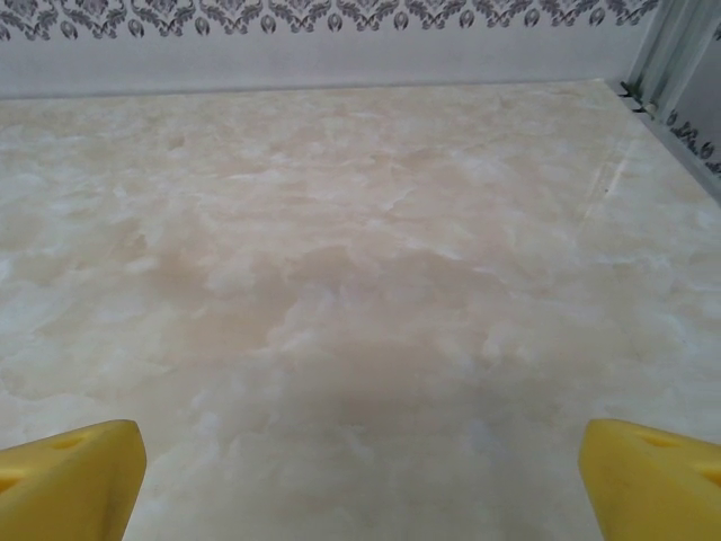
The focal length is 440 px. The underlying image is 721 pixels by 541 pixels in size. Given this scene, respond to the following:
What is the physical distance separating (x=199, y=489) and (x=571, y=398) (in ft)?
0.527

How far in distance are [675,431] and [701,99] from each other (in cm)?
34.7

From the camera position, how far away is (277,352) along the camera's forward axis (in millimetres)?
213

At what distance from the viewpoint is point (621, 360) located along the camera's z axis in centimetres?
20.8

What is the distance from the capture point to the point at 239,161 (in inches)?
12.73

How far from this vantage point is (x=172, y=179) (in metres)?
0.309

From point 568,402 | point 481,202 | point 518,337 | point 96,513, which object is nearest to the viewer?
point 96,513

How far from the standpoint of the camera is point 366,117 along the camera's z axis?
365 millimetres

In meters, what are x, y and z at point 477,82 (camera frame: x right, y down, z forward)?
(0.114, -0.188, 0.432)

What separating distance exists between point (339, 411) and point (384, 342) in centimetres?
4.2

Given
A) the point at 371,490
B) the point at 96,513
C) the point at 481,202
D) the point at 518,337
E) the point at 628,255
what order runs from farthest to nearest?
the point at 481,202 > the point at 628,255 > the point at 518,337 > the point at 371,490 > the point at 96,513

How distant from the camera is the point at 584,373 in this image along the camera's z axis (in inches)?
8.01

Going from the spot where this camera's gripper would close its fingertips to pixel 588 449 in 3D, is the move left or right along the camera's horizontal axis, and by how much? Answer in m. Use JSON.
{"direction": "right", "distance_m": 0.047}

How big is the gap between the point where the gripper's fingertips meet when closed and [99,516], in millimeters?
51

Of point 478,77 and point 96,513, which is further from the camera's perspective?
point 478,77

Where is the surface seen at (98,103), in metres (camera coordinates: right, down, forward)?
(-0.232, -0.152, 0.387)

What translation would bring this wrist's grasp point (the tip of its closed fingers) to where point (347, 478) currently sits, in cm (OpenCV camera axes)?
(-0.6, 4.5, 8.0)

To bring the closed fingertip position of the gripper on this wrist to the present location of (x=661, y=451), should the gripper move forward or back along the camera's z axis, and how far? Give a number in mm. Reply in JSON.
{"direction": "back", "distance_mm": 19}

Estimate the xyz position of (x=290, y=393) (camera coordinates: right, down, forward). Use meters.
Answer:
(-0.032, 0.053, 0.198)

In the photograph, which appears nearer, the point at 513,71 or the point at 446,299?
the point at 446,299

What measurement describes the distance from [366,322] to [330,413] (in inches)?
2.00

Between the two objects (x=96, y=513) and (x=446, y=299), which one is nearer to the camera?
(x=96, y=513)

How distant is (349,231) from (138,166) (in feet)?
0.565

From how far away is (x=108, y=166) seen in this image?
322 millimetres

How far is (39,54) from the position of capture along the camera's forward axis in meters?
0.407

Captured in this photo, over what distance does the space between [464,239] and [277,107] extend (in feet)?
0.698

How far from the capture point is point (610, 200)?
29.0 cm
